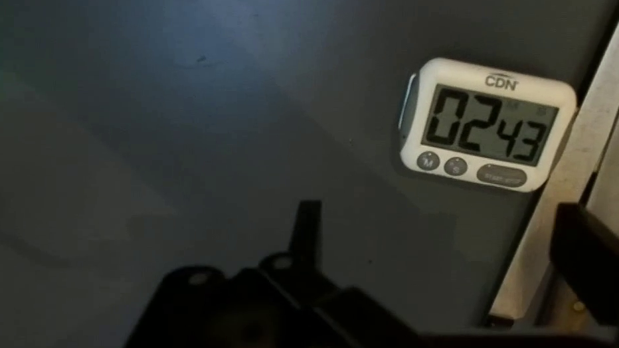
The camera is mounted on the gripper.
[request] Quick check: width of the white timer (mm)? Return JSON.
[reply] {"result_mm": 83}
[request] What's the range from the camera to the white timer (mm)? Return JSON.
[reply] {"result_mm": 249}
